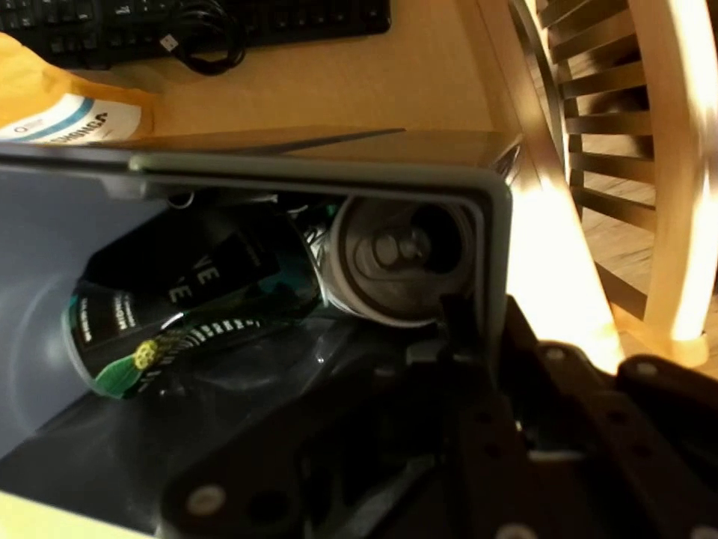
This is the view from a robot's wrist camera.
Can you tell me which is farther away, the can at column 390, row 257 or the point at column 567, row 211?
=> The point at column 567, row 211
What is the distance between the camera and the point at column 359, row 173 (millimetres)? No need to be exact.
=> 141 millimeters
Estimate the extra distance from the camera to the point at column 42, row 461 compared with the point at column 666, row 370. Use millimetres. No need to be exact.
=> 135 millimeters
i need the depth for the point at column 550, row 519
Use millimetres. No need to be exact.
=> 73 millimeters
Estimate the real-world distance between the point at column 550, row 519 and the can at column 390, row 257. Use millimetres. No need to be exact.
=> 136 millimeters
